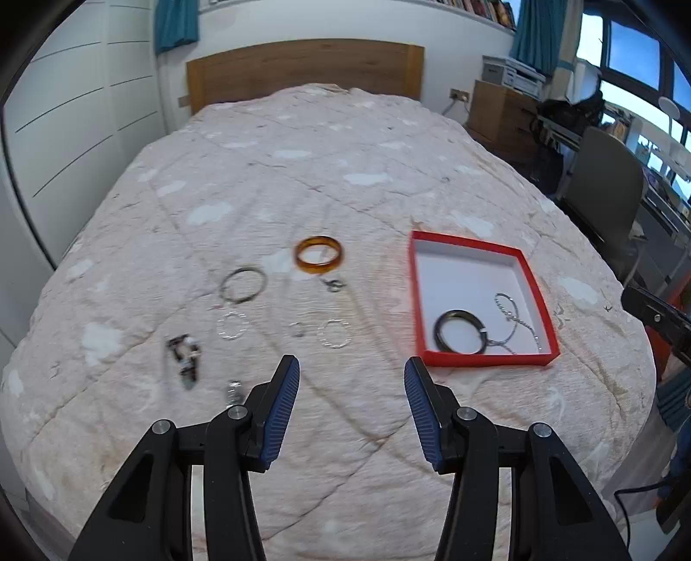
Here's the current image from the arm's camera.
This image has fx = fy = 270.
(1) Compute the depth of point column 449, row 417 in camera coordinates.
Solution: Around 0.075 m.
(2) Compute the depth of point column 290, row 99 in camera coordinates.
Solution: Around 1.066 m.
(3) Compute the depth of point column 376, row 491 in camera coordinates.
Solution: Around 0.204 m.
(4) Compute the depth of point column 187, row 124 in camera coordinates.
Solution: Around 1.013 m.
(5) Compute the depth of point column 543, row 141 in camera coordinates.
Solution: Around 1.203 m.
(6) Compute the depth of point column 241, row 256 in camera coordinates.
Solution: Around 0.394 m.
